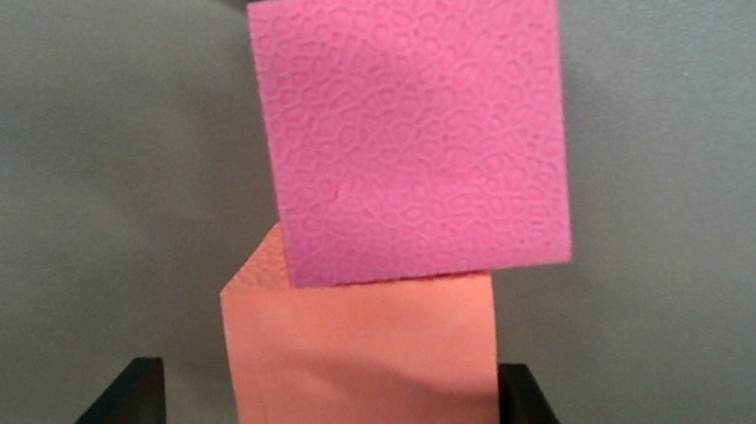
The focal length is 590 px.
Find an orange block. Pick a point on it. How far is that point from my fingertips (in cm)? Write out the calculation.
Where the fingertips would meet: at (331, 394), depth ≈ 16.4 cm
Orange block: at (361, 402), depth ≈ 12.8 cm
Ahead = object depth - fingertip depth = 12.8 - 16.4 = -3.6 cm
Right of the fingertips ≈ 0.9 cm
Down from the fingertips ≈ -1.2 cm
Total distance = sqrt(ahead^2 + right^2 + down^2) = sqrt((-3.6)^2 + 0.9^2 + (-1.2)^2) = 3.9 cm
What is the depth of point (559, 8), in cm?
16.3
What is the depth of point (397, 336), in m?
0.125
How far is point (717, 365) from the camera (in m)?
0.181
